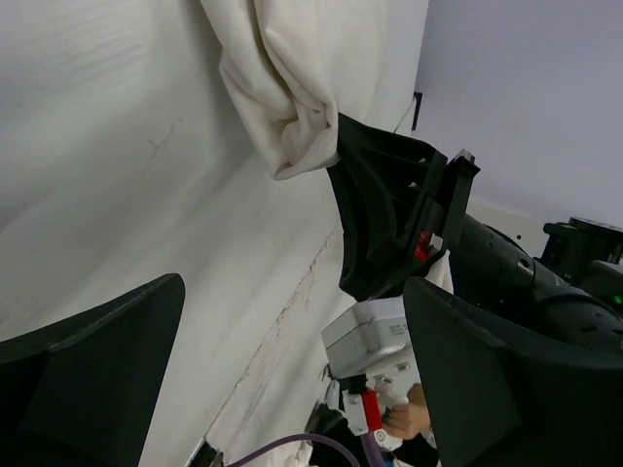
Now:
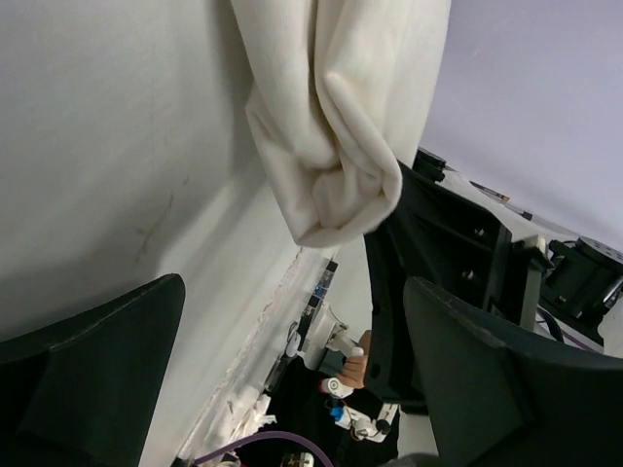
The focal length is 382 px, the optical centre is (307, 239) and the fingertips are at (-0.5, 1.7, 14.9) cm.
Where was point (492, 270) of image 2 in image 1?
[426, 177]
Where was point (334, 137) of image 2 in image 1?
[285, 86]
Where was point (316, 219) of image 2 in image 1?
[286, 159]
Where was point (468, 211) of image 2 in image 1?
[406, 145]
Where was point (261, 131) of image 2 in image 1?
[232, 85]
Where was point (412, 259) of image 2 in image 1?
[363, 178]
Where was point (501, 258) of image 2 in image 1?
[436, 172]
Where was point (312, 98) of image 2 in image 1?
[262, 52]
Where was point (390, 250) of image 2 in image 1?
[348, 177]
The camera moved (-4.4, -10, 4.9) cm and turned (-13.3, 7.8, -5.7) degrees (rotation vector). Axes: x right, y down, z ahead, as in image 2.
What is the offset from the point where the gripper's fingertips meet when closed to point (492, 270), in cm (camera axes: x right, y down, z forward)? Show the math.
In image 1: (426, 177)
Lens distortion: small
Corrected for the turn = (426, 177) rotated by (13.3, -7.8, 5.7) degrees = (387, 95)
Parallax in y = 95 - 270 = -175 px
Pixels from centre = 95 - 239 = -144 px
Depth = (focal length * move down - pixels from centre * move ahead) / parallax = (382 * (-10) - (-144) * 4.9) / (-175) = (-3820 - (-705.6)) / (-175) = -3114.4 / (-175) = 17.8 cm
Right of the camera = (x - centre x) * depth / focal length = (492 - 307) * 17.8 / 382 = 8.6 cm
Down from the camera = (y - centre y) * depth / focal length = (270 - 239) * 17.8 / 382 = 1.4 cm
From the fingertips = (right, down, depth) - fingertips = (8.6, 1.4, 17.8) - (-0.5, 1.7, 14.9) = (9.1, -0.3, 2.9) cm
Between the fingers? no
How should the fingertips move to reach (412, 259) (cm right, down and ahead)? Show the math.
In image 1: (363, 178)
Lens distortion: small
Corrected for the turn = (363, 178) rotated by (13.3, -7.8, 5.7) degrees = (323, 87)
Parallax in y = 87 - 259 = -172 px
Pixels from centre = 87 - 239 = -152 px
Depth = (focal length * move down - pixels from centre * move ahead) / parallax = (382 * (-10) - (-152) * 4.9) / (-172) = (-3820 - (-744.8)) / (-172) = -3075.2 / (-172) = 17.9 cm
Right of the camera = (x - centre x) * depth / focal length = (412 - 307) * 17.9 / 382 = 4.9 cm
Down from the camera = (y - centre y) * depth / focal length = (259 - 239) * 17.9 / 382 = 0.9 cm
From the fingertips = (right, down, depth) - fingertips = (4.9, 0.9, 17.9) - (-0.5, 1.7, 14.9) = (5.4, -0.8, 3.0) cm
Between the fingers? no
